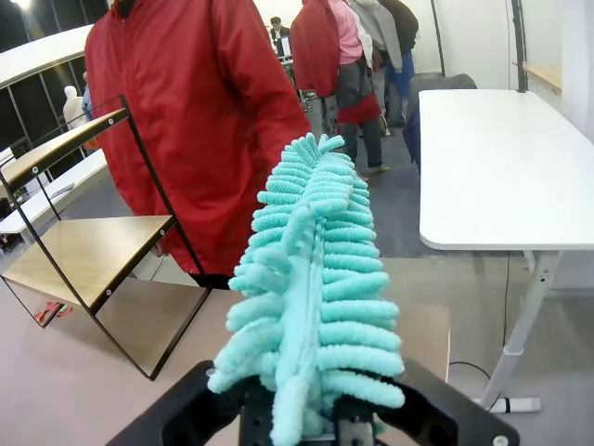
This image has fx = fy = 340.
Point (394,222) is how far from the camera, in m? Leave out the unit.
2.078
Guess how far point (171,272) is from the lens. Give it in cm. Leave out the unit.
219.7
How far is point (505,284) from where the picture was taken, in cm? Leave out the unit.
138.2
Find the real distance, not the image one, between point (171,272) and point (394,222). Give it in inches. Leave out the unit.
60.7
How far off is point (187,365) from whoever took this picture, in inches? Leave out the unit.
17.8
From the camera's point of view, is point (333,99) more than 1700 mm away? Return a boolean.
true
